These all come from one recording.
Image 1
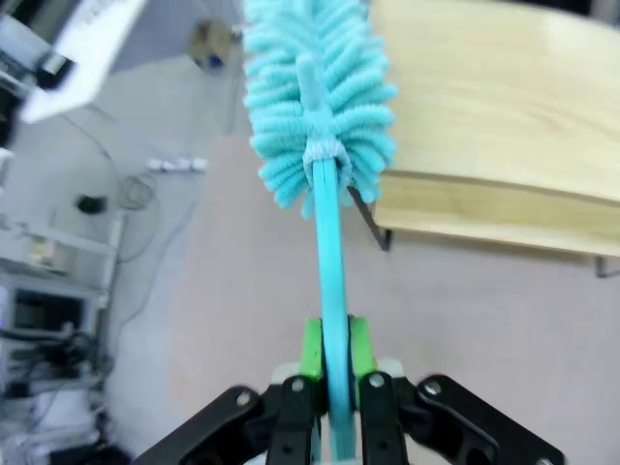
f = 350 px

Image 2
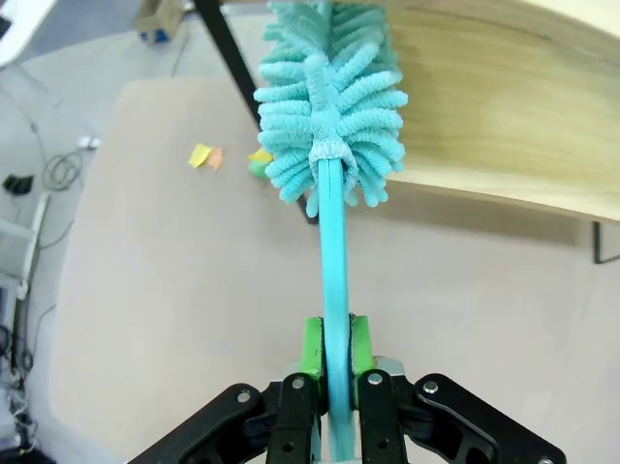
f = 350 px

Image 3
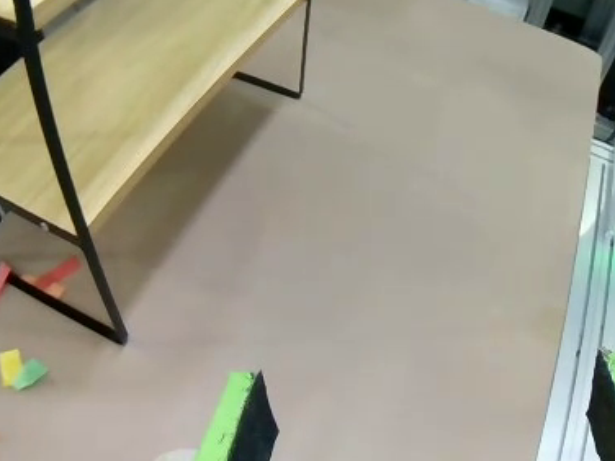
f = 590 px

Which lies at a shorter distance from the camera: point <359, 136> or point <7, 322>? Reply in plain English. Checking point <359, 136> against point <7, 322>, the one with less depth is point <7, 322>.
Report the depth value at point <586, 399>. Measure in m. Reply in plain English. From the viewpoint of this photo, point <586, 399> is 0.68 m away.
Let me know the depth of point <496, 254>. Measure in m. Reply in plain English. Measured from the camera, point <496, 254> is 0.64 m away.
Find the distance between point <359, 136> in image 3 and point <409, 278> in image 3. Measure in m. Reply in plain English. Between point <359, 136> in image 3 and point <409, 278> in image 3, the distance is 0.21 m.
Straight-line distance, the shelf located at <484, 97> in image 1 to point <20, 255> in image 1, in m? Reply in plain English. From the shelf located at <484, 97> in image 1 to point <20, 255> in image 1 it is 3.08 m.
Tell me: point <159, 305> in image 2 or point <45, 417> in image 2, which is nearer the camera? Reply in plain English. Of point <159, 305> in image 2 and point <45, 417> in image 2, nearest the camera position is point <159, 305> in image 2.
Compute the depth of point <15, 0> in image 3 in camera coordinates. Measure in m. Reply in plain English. Relative to the camera, point <15, 0> in image 3 sits at a depth of 0.26 m.
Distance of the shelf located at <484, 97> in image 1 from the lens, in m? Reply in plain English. The shelf located at <484, 97> in image 1 sits 0.24 m from the camera.
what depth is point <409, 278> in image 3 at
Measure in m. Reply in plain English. The range from the camera to point <409, 278> in image 3 is 0.61 m.
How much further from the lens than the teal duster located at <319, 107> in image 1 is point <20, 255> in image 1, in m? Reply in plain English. Behind the teal duster located at <319, 107> in image 1, at a greater camera distance, sits point <20, 255> in image 1, by 1.96 m.
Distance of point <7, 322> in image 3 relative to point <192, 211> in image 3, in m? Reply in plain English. As the crow flies, point <192, 211> in image 3 to point <7, 322> in image 3 is 0.23 m.
